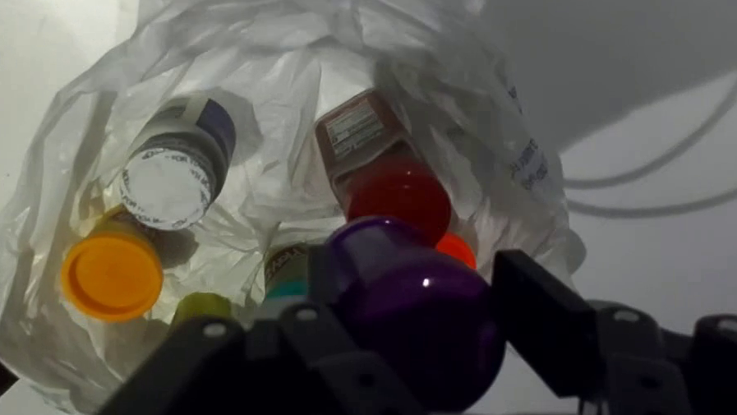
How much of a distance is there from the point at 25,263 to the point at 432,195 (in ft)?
0.684

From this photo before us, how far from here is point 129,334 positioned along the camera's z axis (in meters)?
0.362

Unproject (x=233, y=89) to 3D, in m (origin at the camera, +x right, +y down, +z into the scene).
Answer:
(-0.072, -0.063, 0.317)

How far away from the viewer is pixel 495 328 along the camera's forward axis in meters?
0.150

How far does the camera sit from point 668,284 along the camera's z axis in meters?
0.437

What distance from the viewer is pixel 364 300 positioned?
14.4 centimetres

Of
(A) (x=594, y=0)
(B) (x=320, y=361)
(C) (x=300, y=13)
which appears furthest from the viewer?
(A) (x=594, y=0)

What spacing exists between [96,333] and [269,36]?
20.2 cm

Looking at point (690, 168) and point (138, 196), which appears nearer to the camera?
point (138, 196)

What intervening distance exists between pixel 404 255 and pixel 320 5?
15.0 centimetres

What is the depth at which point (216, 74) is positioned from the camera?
0.314 meters

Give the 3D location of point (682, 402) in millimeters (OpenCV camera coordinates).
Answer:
(47, 29, 96)

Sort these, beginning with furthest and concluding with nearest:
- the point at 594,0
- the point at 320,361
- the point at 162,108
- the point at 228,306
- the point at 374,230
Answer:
the point at 228,306 > the point at 594,0 > the point at 162,108 > the point at 374,230 > the point at 320,361

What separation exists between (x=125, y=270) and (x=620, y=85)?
29.7cm

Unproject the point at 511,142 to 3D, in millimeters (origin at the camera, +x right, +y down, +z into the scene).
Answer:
(69, -32, 303)

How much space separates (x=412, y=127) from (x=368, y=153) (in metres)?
0.077

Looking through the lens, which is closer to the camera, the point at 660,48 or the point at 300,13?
the point at 300,13

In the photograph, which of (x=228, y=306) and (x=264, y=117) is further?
(x=228, y=306)

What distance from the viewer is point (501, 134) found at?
301mm

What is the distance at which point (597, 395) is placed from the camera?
10.2 centimetres

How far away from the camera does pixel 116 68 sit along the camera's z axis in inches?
10.09

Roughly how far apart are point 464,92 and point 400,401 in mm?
224

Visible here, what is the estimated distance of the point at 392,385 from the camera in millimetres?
96
